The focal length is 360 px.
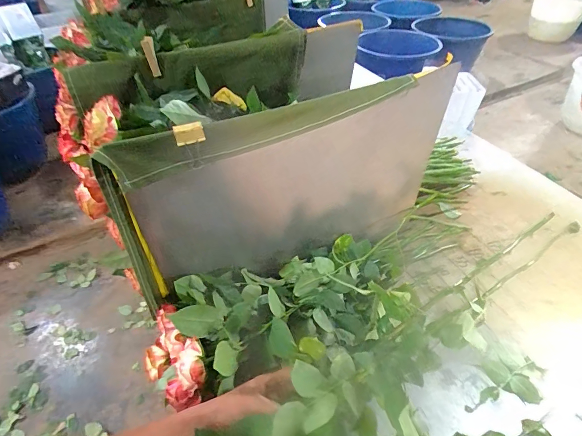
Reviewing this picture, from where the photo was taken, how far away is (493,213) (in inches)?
33.98

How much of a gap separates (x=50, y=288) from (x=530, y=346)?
1.854 m

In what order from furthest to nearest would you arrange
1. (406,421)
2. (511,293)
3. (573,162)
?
(573,162)
(511,293)
(406,421)

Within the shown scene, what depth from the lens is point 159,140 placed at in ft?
1.272

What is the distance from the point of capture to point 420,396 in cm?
55.8

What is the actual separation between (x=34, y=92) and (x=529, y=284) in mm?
2735

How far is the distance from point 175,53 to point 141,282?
1.263 ft

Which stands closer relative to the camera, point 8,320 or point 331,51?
point 331,51

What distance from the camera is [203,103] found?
0.633 m

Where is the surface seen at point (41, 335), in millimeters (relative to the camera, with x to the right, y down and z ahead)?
(-1047, 494, 1492)

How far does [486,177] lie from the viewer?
0.952m

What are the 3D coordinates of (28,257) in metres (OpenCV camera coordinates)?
(-1.341, 0.201, 1.816)

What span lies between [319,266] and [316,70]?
0.427m

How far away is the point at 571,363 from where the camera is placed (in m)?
0.588

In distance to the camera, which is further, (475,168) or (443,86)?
(475,168)

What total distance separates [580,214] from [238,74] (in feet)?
2.872

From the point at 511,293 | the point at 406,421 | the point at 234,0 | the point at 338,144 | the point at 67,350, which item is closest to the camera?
the point at 406,421

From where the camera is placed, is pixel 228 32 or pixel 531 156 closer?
pixel 228 32

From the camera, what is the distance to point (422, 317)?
484 mm

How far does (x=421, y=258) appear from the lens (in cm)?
75.3

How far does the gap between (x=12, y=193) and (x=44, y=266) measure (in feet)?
1.869

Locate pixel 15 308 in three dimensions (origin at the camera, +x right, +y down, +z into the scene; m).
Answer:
(-1.235, 0.408, 1.591)

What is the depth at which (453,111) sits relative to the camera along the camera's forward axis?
155.6 centimetres
